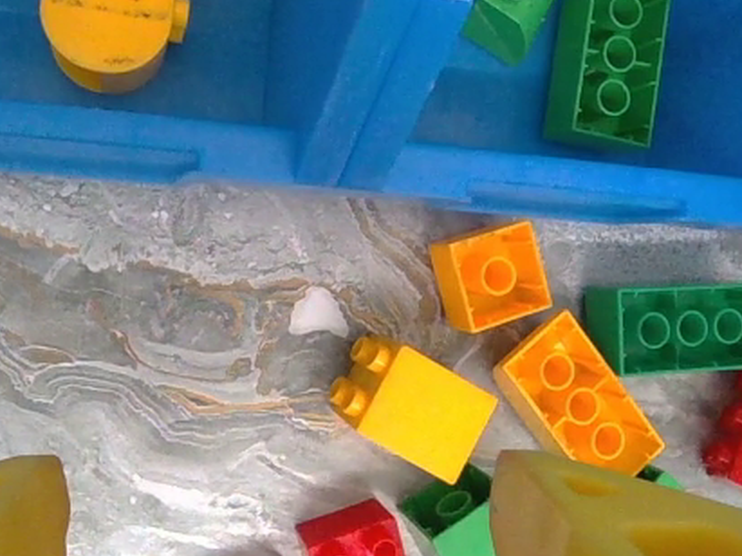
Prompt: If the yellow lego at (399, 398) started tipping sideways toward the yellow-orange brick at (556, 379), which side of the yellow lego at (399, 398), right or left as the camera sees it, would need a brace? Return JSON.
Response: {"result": "right"}

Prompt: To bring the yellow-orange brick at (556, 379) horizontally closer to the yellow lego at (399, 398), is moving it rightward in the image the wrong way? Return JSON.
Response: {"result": "yes"}

